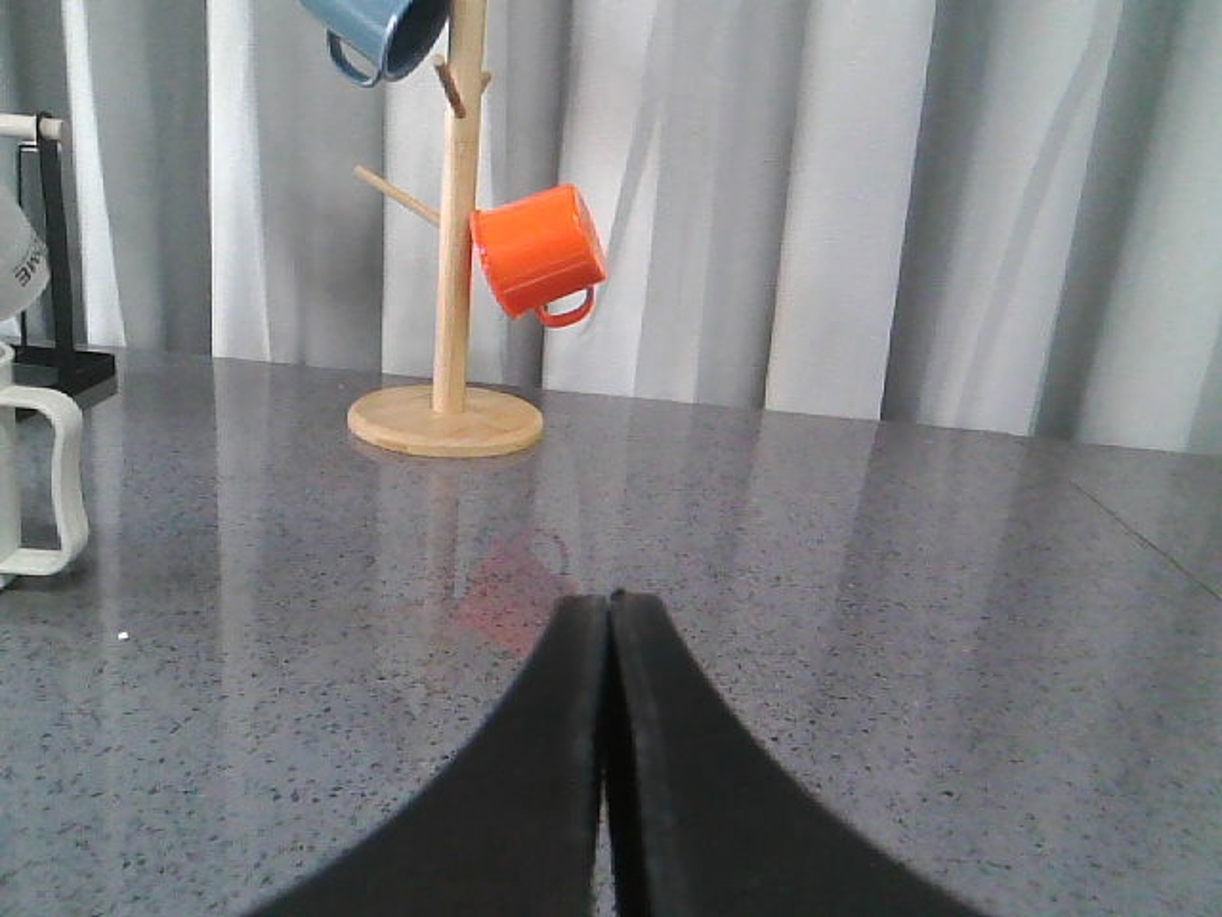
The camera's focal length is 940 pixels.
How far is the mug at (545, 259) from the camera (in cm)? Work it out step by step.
Actual size ≈ 7.4 cm
Opposite edges: (488, 279), (598, 242)
Apparent size = sqrt((598 - 488)^2 + (279 - 242)^2) = 116 px
Depth = focal length * actual size / apparent size = 940 * 7.4 / 116 = 60.0 cm
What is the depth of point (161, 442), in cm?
57.0
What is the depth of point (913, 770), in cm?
33.1
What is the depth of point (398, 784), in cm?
30.2
